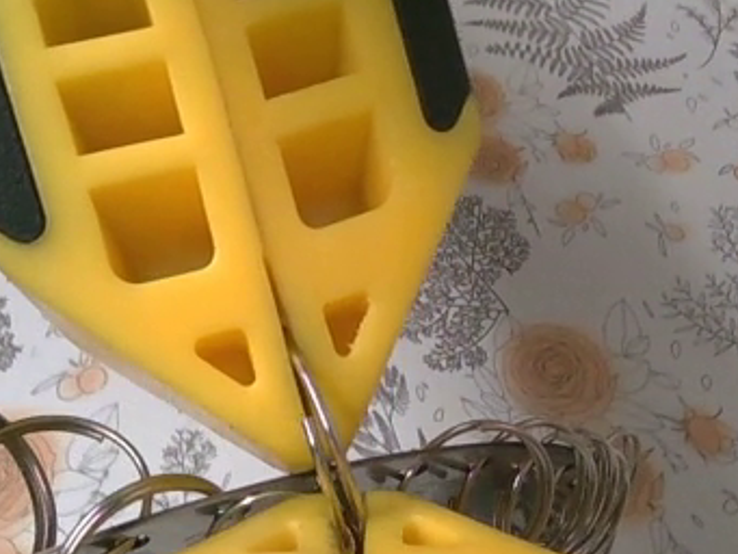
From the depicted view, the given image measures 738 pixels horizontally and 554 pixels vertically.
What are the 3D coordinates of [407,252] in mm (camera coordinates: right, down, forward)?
(4, -3, 89)

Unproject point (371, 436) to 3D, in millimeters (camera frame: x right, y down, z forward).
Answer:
(0, 53, 291)

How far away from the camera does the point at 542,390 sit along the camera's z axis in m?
0.306

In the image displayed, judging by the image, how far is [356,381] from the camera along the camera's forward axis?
3.50 inches

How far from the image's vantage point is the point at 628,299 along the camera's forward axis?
1.086 ft

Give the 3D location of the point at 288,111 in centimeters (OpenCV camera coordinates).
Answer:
(-0.8, -1.7, 8.5)

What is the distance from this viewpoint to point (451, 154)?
89mm

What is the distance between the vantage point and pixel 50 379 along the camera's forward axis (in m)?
0.297

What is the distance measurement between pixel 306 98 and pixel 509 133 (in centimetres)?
30.8

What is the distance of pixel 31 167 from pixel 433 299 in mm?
254

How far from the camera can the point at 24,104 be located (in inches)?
3.11

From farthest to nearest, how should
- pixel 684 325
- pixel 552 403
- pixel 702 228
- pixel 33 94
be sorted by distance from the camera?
1. pixel 702 228
2. pixel 684 325
3. pixel 552 403
4. pixel 33 94

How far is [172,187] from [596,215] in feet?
0.970

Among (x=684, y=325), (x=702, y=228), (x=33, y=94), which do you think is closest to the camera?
(x=33, y=94)

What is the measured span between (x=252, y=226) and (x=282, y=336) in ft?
0.038

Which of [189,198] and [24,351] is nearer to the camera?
[189,198]

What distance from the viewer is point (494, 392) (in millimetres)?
305

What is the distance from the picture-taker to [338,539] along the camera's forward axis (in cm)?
8.1

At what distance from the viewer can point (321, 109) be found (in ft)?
0.281

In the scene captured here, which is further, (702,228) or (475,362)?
(702,228)

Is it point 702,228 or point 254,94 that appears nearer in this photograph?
point 254,94

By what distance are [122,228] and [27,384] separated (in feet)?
0.764
